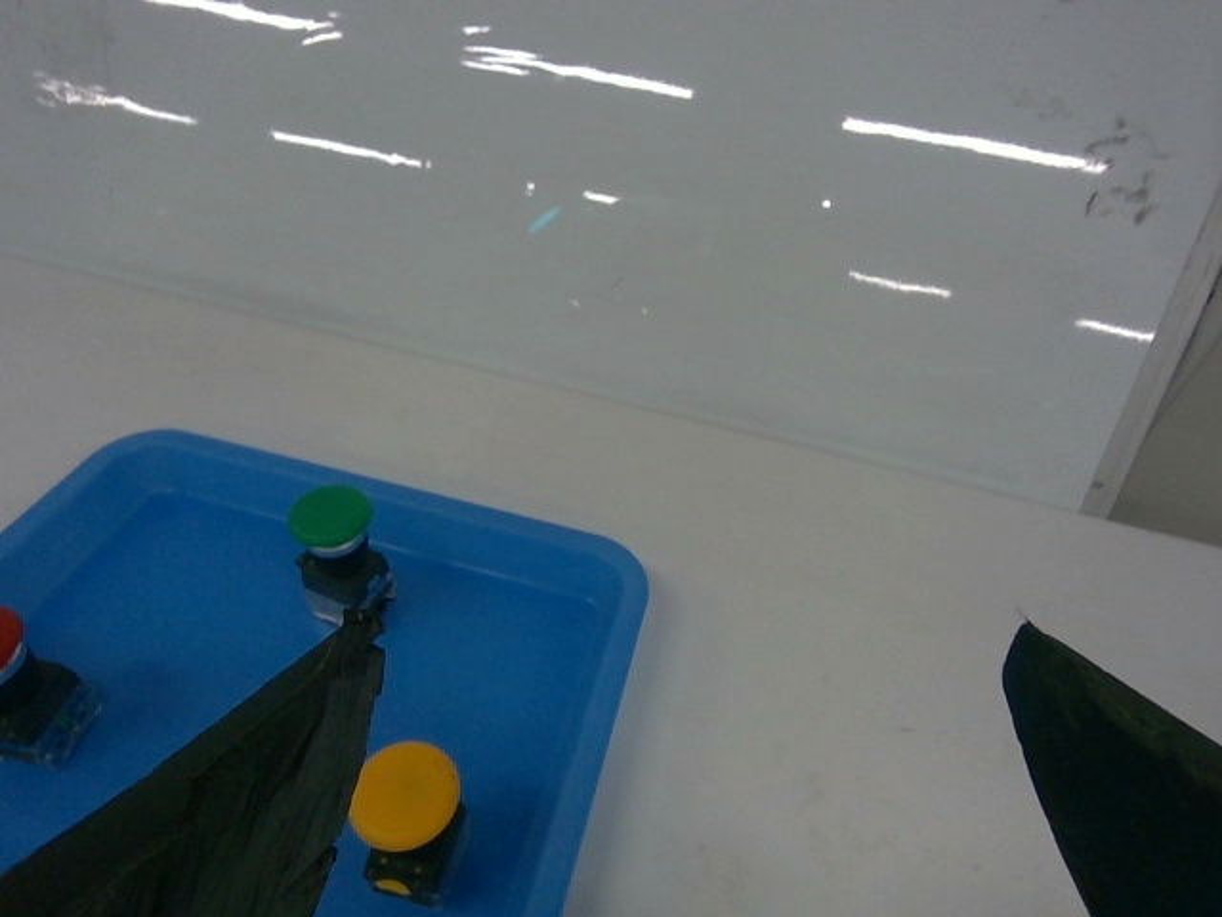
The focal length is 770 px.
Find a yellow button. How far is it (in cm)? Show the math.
Position in the image: (403, 795)
Edge pixels: (404, 742), (404, 849)
Apparent size = 849 - 742 = 107 px
Physical size ≈ 3.6 cm
Depth = focal length × physical size / apparent size = 770 × 3.6 / 107 = 25.9 cm
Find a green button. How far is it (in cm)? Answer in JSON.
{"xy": [329, 518], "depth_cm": 34.8}
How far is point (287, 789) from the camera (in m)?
0.08
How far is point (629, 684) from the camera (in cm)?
38.7
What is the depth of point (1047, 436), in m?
0.53
